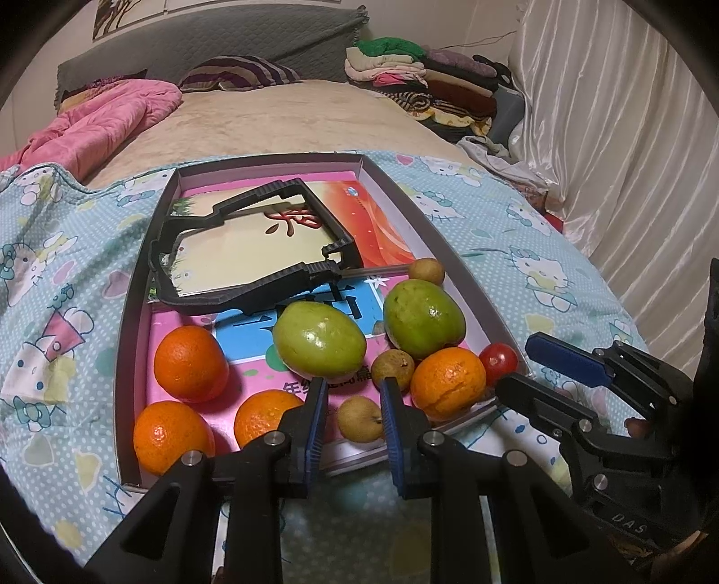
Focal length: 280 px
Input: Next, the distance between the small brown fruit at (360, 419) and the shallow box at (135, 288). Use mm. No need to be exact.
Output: 158
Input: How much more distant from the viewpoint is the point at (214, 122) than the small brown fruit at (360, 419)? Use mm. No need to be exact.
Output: 329
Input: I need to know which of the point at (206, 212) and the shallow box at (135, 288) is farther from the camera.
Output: point at (206, 212)
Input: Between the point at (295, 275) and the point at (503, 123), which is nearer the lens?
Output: point at (295, 275)
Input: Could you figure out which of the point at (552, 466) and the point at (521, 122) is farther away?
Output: point at (521, 122)
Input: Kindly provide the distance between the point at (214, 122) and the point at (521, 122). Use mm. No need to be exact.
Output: 1679
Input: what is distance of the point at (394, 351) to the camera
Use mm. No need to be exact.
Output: 149
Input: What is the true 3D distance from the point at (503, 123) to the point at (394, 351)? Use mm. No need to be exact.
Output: 1824
